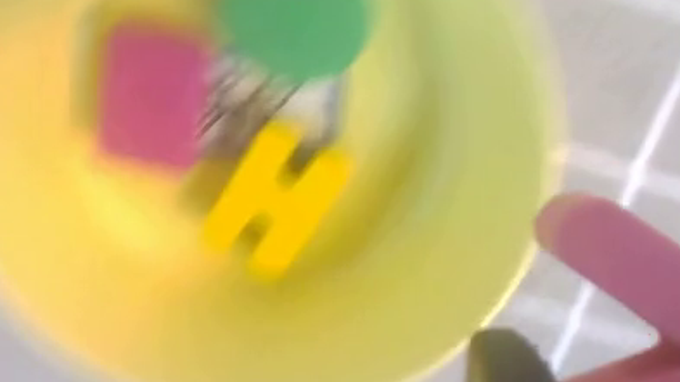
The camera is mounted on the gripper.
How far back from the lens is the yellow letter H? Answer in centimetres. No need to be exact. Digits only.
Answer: 24
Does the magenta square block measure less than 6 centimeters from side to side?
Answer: yes
